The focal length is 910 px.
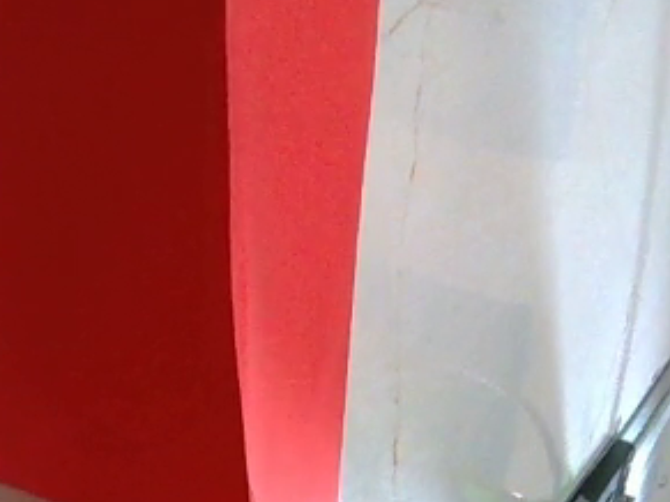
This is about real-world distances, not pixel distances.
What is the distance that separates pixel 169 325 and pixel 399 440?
5.94 inches

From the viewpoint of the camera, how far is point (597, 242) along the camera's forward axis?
0.35m

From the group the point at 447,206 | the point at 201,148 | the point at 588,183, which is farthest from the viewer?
the point at 588,183

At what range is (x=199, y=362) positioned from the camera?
0.09m

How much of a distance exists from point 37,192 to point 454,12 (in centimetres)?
12.9

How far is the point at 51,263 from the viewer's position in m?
0.08

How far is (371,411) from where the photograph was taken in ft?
0.69

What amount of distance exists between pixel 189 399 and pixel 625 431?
0.48 m

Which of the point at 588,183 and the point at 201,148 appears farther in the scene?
the point at 588,183

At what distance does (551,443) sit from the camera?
376 millimetres

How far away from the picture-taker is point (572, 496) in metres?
0.45

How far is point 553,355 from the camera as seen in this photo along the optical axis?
0.34 m

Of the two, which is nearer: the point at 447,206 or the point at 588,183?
the point at 447,206

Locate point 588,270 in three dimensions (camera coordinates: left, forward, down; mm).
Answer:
(-94, 352, 7)

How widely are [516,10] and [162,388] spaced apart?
161 millimetres

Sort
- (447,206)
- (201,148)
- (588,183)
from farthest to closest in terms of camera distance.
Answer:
(588,183) > (447,206) > (201,148)

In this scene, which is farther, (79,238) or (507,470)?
(507,470)

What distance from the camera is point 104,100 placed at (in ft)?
0.26

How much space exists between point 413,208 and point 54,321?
121 millimetres

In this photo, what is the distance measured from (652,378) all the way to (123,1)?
1.753 feet

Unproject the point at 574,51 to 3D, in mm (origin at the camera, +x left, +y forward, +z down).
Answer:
(-68, 265, -57)

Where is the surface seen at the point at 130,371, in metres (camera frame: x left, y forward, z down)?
(0.021, 0.089, 0.012)

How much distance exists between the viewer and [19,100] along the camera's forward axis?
0.255 ft
